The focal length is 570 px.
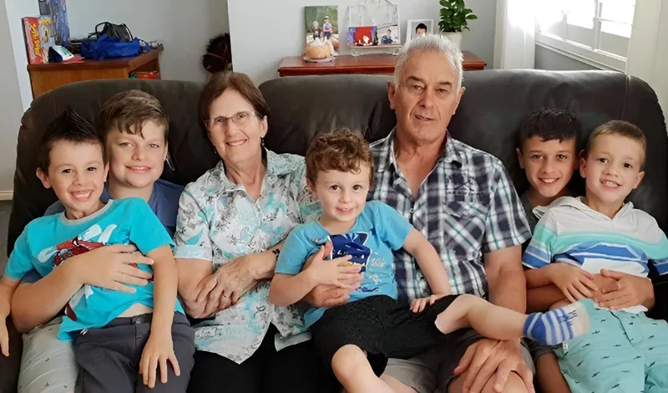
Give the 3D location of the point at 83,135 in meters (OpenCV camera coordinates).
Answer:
(-0.66, -0.16, 1.51)

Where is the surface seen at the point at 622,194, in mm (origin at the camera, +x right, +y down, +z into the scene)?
(822, -6, 1632)

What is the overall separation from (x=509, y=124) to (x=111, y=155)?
121 cm

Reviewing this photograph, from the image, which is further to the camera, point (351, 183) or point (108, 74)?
point (108, 74)

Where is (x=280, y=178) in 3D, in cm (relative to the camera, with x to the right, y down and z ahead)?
(-16, -5, 174)

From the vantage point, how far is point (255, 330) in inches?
63.0

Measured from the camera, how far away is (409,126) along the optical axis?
5.57ft

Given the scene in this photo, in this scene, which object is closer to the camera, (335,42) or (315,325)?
(315,325)

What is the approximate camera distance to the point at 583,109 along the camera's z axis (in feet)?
5.97

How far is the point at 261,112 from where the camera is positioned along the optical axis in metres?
1.71

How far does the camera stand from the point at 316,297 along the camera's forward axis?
4.96 ft

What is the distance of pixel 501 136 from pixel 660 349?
0.75 metres

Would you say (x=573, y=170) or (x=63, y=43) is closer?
(x=573, y=170)

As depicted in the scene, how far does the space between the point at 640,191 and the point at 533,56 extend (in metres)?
2.04

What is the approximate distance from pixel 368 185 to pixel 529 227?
0.54 meters

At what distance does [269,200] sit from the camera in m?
1.69

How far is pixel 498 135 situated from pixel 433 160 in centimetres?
24

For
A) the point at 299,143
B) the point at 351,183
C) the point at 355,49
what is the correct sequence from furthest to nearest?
the point at 355,49
the point at 299,143
the point at 351,183

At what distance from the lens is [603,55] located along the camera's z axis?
2693mm

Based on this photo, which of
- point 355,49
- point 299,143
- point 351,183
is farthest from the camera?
point 355,49

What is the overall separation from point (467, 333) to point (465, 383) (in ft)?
0.53

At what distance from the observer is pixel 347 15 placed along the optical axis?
3967 mm

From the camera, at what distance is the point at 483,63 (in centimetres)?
352
